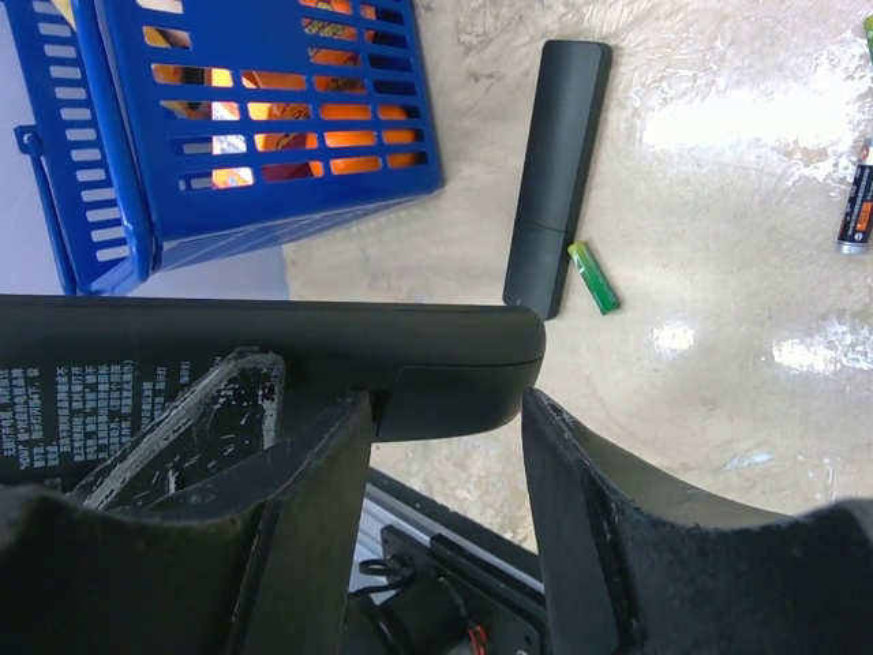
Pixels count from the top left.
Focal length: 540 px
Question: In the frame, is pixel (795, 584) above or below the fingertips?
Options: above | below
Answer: below

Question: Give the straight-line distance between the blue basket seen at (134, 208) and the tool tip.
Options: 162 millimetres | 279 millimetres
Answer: 162 millimetres

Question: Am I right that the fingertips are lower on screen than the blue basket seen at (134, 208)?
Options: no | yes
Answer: yes

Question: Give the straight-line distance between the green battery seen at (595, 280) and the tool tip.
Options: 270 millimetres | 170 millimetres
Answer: 170 millimetres

